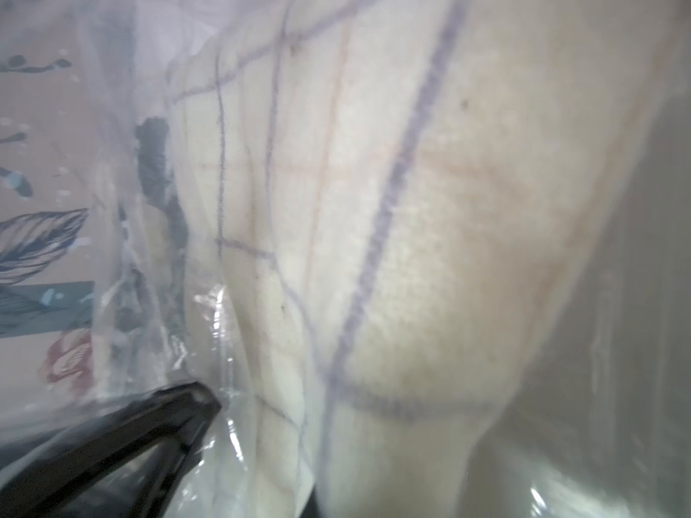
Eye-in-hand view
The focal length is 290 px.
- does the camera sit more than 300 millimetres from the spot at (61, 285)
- Yep.
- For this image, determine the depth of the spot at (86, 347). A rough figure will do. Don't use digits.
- Six hundred fourteen millimetres.
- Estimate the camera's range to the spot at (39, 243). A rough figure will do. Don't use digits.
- Five hundred sixty millimetres.
